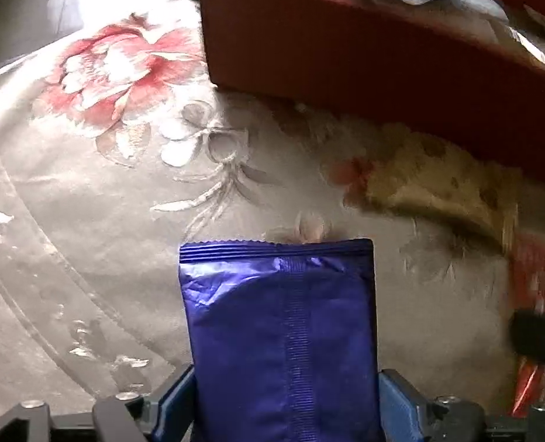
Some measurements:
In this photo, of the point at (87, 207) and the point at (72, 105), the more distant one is the point at (72, 105).
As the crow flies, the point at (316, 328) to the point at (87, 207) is 11.6 centimeters.
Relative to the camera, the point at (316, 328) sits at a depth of 14.3 centimeters.
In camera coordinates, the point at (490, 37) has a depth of 17.2 centimeters.
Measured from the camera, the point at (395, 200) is 18.9 centimeters away.
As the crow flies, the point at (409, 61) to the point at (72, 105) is 17.0 centimeters.
